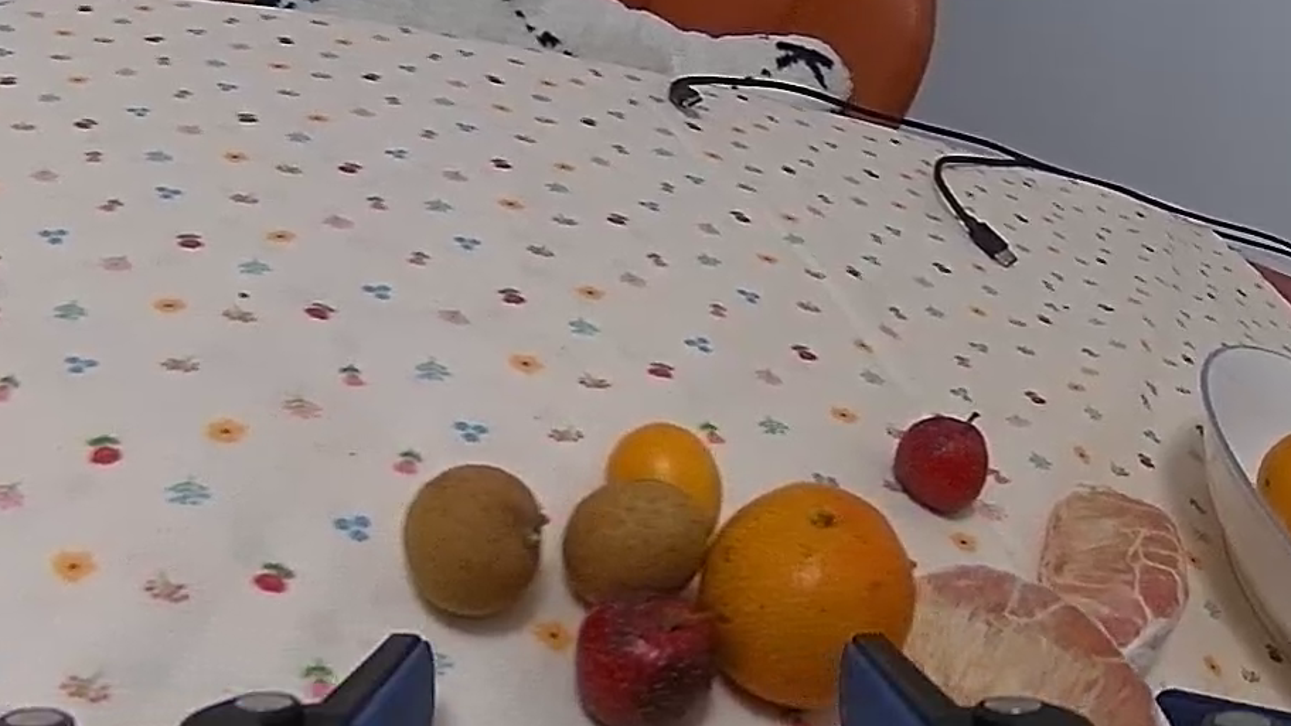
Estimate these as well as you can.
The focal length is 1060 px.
After turning the image 90 degrees clockwise, is the dark red fruit at <939, 453> above or below the red apple-like fruit at <640, 651>? Answer: Below
Reading this image like a line of English text, which would you reach first, the dark red fruit at <939, 453> or the red apple-like fruit at <640, 651>? Answer: The red apple-like fruit
